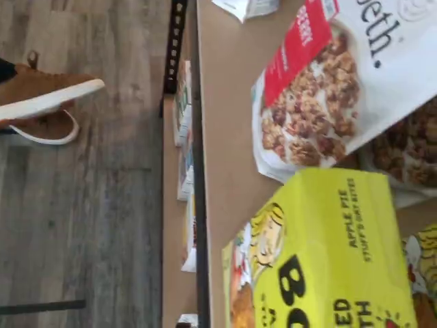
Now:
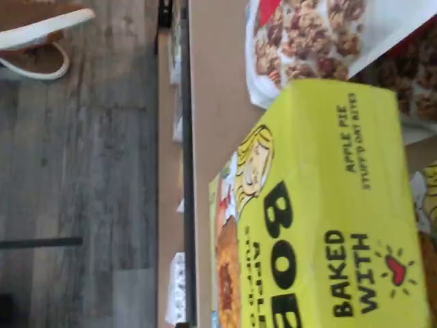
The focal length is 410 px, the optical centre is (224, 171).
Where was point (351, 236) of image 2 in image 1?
[355, 303]
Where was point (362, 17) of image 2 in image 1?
[356, 106]
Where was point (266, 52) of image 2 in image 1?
[272, 130]
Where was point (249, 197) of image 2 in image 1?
[264, 267]
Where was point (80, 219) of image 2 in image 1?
[85, 281]
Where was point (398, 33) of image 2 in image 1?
[387, 120]
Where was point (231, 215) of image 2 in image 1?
[246, 282]
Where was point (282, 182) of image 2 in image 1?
[295, 256]
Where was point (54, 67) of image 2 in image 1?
[64, 133]
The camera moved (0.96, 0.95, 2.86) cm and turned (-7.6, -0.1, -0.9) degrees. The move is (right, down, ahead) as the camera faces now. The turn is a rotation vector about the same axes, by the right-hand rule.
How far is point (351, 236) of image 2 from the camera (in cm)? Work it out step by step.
Same point in image 1: (355, 303)
Lens distortion: small
With the camera's turn undone = (355, 303) rotated by (7.6, 0.1, 0.9) degrees = (350, 247)
Disparity in y = 247 − 236 = 11 px
Pixels from centre = 247 − 171 = 76 px
Depth = (focal length × move down − pixels from centre × move ahead) ÷ disparity = (410 × 0.95 − 76 × 2.86) ÷ 11 = (389.5 − 217.36) ÷ 11 = 172.14 ÷ 11 = 15.6 cm
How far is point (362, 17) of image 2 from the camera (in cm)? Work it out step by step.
Same point in image 1: (356, 106)
Lens distortion: small
With the camera's turn undone = (356, 106) rotated by (7.6, 0.1, 0.9) degrees = (362, 51)
Disparity in y = 51 − 17 = 34 px
Pixels from centre = 51 − 171 = -120 px
Depth = (focal length × move down − pixels from centre × move ahead) ÷ disparity = (410 × 0.95 − (-120) × 2.86) ÷ 34 = (389.5 − (-343.2)) ÷ 34 = 732.7 ÷ 34 = 21.6 cm
